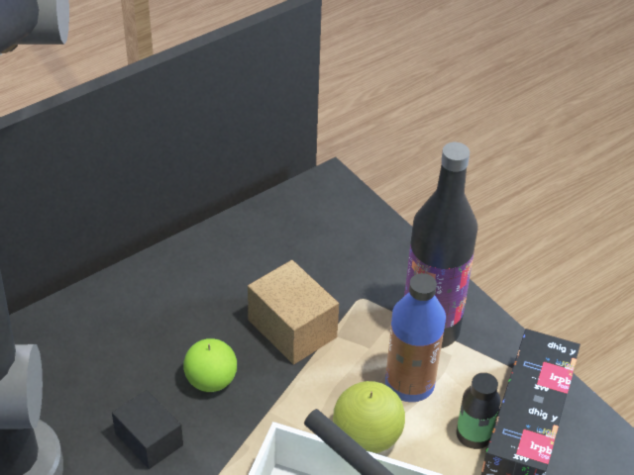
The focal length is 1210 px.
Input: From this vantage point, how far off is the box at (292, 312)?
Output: 1.47 m
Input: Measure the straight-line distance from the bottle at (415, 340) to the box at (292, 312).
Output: 0.17 m
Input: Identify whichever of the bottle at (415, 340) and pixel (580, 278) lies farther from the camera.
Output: pixel (580, 278)
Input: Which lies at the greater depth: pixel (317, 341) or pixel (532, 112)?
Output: pixel (532, 112)
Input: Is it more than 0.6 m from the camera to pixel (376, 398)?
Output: yes
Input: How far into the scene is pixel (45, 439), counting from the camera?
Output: 1.37 m
